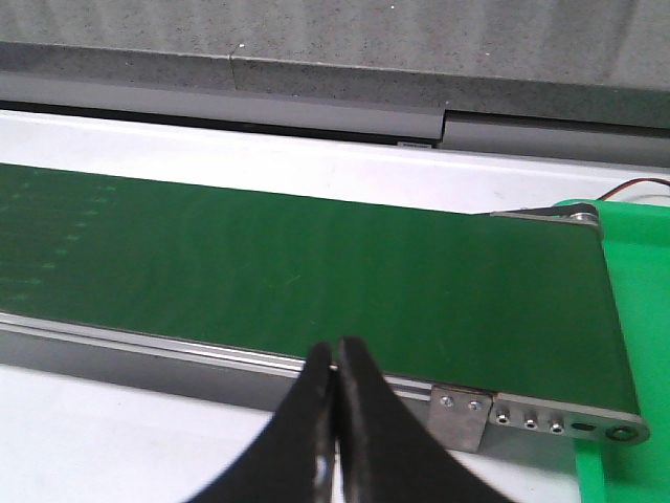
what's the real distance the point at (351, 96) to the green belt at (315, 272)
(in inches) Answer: Approximately 9.0 in.
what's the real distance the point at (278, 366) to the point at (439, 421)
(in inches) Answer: Approximately 4.1 in.
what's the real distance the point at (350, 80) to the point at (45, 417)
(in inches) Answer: Approximately 14.8 in.
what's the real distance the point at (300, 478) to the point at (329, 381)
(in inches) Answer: Approximately 1.1 in.
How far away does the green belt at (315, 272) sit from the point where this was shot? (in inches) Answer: 13.9 in, roughly.
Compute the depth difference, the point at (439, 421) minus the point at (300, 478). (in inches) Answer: Roughly 9.7 in farther from the camera.
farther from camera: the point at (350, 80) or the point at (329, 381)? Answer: I'd go with the point at (350, 80).
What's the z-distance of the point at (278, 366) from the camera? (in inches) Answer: The depth is 12.4 in.
